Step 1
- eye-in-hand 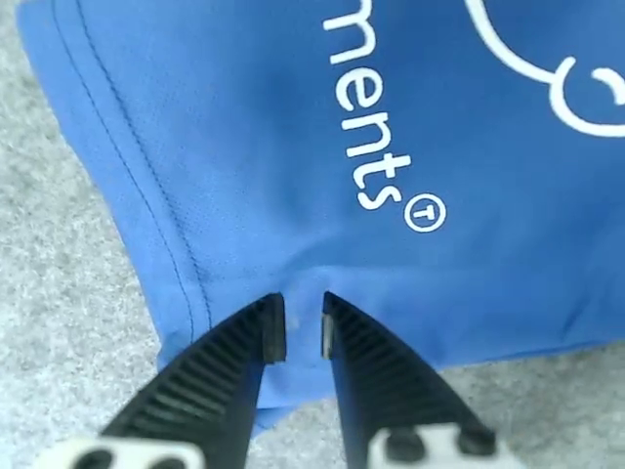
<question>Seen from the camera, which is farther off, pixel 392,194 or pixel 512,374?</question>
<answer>Pixel 512,374.</answer>
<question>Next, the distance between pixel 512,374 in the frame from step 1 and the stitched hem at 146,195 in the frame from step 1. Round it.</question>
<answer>6 inches.</answer>
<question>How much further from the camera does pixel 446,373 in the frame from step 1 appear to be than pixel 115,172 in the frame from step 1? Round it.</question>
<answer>2 inches.</answer>
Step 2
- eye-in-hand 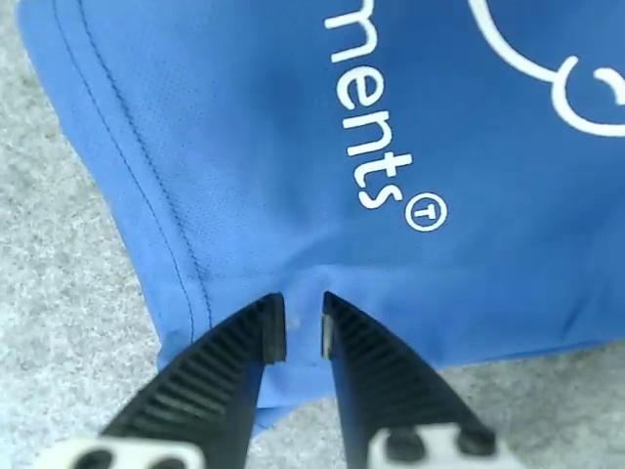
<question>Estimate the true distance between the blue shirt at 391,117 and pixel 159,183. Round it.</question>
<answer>3 inches.</answer>
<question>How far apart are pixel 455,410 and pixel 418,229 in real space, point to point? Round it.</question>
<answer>3 inches.</answer>
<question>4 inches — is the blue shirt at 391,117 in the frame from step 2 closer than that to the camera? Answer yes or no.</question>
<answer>No.</answer>
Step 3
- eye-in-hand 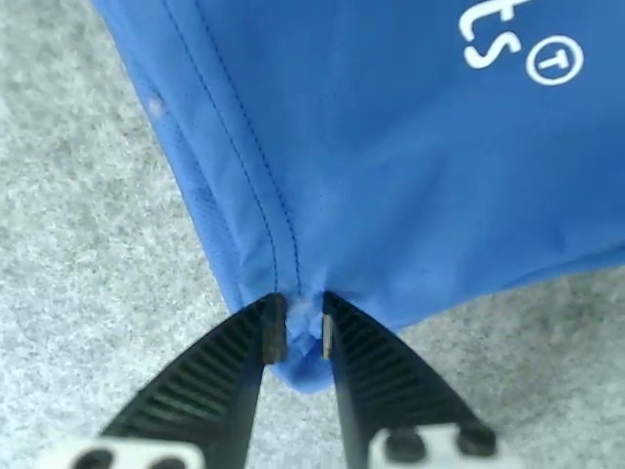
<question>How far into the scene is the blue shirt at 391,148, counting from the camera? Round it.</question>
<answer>5 inches.</answer>
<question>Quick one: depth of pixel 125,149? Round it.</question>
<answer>4 inches.</answer>
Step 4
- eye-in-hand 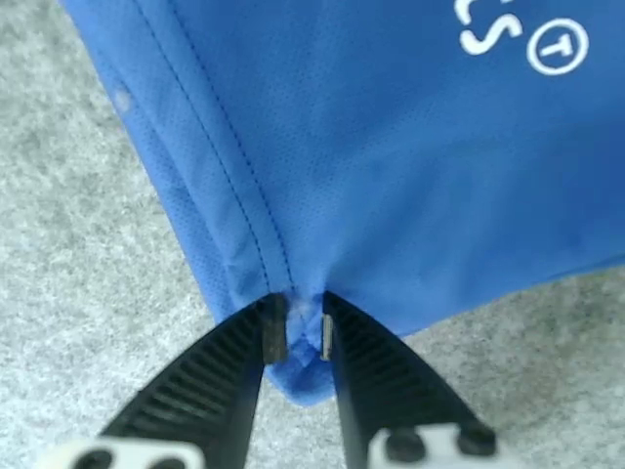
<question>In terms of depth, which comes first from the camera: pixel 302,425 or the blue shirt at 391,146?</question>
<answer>The blue shirt at 391,146.</answer>
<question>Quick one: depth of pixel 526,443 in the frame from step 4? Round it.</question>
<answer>7 inches.</answer>
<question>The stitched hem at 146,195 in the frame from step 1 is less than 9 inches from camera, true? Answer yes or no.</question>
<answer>Yes.</answer>
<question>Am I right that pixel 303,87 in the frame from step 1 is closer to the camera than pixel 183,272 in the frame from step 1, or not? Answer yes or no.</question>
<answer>Yes.</answer>
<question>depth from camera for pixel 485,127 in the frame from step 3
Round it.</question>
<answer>5 inches.</answer>
